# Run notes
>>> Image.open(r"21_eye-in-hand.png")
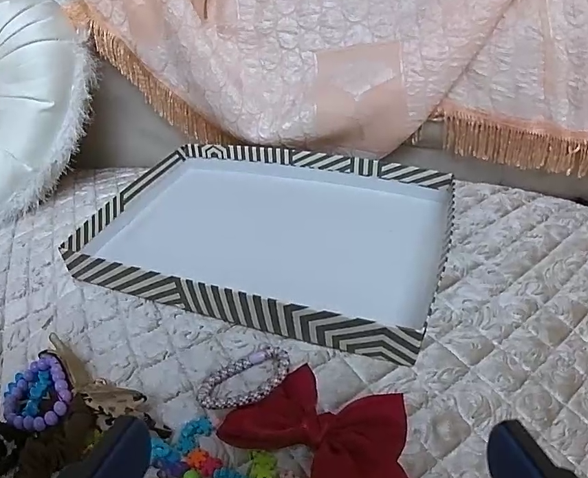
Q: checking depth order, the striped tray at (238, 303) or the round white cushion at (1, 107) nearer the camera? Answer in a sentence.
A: Of the striped tray at (238, 303) and the round white cushion at (1, 107), the camera is closer to the striped tray.
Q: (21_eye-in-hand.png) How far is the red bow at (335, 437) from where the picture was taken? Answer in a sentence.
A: From where the picture was taken, the red bow at (335, 437) is about 20.7 centimeters away.
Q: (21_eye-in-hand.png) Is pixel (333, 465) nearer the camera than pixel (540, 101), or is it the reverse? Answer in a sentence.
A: Between pixel (333, 465) and pixel (540, 101), the one more in the foreground is pixel (333, 465).
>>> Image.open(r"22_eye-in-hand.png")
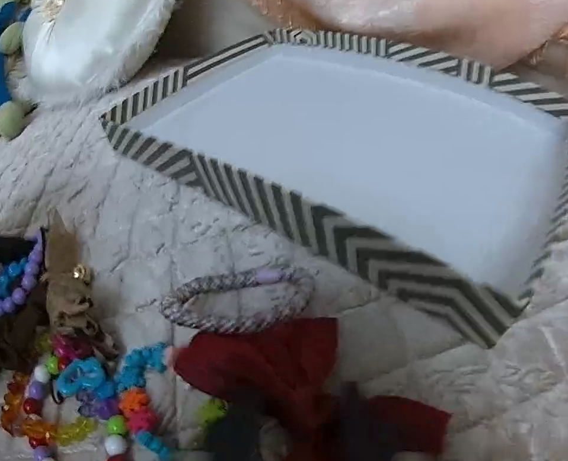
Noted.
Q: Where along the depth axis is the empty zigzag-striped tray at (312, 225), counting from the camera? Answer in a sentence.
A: The distance from the camera to the empty zigzag-striped tray at (312, 225) is 16.1 centimeters.
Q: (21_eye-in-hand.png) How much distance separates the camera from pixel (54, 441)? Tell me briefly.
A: The camera is separated from pixel (54, 441) by 20.6 centimeters.
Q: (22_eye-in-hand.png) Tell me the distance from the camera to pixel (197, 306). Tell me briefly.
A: Pixel (197, 306) appears at a camera distance of 17.0 centimeters.
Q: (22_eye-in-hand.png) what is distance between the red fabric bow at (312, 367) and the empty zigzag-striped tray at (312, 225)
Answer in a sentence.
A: The real-world distance between the red fabric bow at (312, 367) and the empty zigzag-striped tray at (312, 225) is approximately 6.3 centimeters.
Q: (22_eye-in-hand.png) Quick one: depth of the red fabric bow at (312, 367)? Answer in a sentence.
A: The red fabric bow at (312, 367) lies at roughly 12.6 centimeters from the camera.
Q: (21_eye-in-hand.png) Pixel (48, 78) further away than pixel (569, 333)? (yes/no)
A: yes
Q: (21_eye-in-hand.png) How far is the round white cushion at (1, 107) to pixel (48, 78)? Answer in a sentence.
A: The real-world distance between the round white cushion at (1, 107) and pixel (48, 78) is approximately 7.7 centimeters.
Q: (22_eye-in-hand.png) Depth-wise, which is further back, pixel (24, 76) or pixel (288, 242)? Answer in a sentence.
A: Between pixel (288, 242) and pixel (24, 76), the one that lies farther from the camera is pixel (24, 76).
